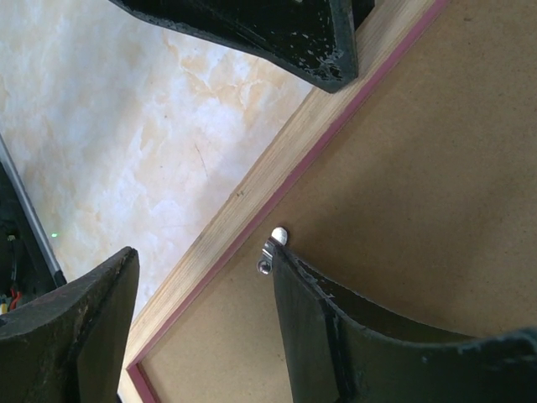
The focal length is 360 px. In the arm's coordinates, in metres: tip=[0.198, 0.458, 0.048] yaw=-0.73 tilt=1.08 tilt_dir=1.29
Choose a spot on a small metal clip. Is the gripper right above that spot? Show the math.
Small metal clip: pixel (280, 235)
Spot straight below the gripper: (228, 251)
Gap right in the image: about 0.022 m
Gap up in the image: about 0.008 m
Image right, in the arm's axes = (cos(yaw), sin(yaw)) = (cos(-0.73), sin(-0.73)) = (0.745, -0.667)
Image up, in the arm's axes = (-sin(yaw), cos(yaw)) = (0.667, 0.745)
Move = gap right * image right + gap up * image up = 0.022 * (0.745, -0.667) + 0.008 * (0.667, 0.745) = (0.022, -0.009) m
New position = tip + move = (0.198, 0.458) + (0.022, -0.009) = (0.220, 0.449) m
Distance to move = sqrt(0.022^2 + (-0.009)^2) = 0.024 m
Lined up (within 0.02 m)? 0.024 >= 0.02, so no
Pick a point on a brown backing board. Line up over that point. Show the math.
Brown backing board: pixel (423, 211)
Spot straight below the gripper: (228, 251)
Gap right in the image: about 0.075 m
Gap up in the image: about 0.016 m
Image right, in the arm's axes = (cos(yaw), sin(yaw)) = (cos(-0.73), sin(-0.73)) = (0.745, -0.667)
Image up, in the arm's axes = (-sin(yaw), cos(yaw)) = (0.667, 0.745)
Move = gap right * image right + gap up * image up = 0.075 * (0.745, -0.667) + 0.016 * (0.667, 0.745) = (0.067, -0.038) m
New position = tip + move = (0.198, 0.458) + (0.067, -0.038) = (0.265, 0.420) m
Distance to move = sqrt(0.067^2 + (-0.038)^2) = 0.077 m
Lined up before moving (within 0.02 m)? 0.077 >= 0.02, so no
